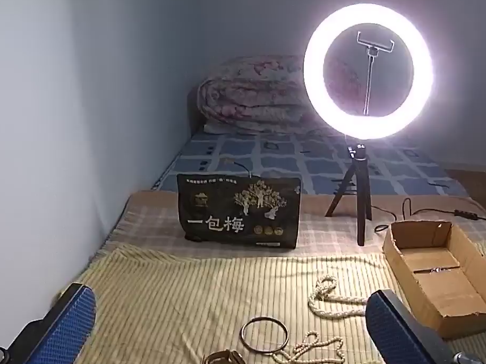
max dimension of the black snack bag: 24 centimeters
foreground pick, the brown leather watch vs the tripod: the brown leather watch
nearer item, the black snack bag vs the cardboard box near (460, 300): the cardboard box
d(the black snack bag near (233, 209), the brown leather watch near (233, 357)): 31 centimeters
